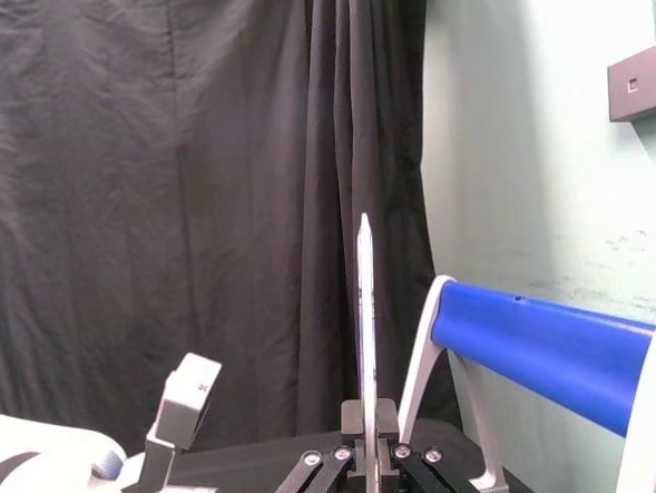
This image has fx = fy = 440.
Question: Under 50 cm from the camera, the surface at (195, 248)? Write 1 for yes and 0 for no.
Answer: 0

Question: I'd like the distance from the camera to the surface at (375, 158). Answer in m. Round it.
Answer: It's about 0.92 m away.

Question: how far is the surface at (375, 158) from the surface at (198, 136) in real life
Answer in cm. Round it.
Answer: My estimate is 55 cm.

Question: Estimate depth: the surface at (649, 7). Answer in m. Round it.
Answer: That's 0.62 m.

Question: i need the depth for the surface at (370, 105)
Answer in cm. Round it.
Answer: The camera is 91 cm from the surface at (370, 105).

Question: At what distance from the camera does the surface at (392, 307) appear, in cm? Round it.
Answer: The surface at (392, 307) sits about 97 cm away.

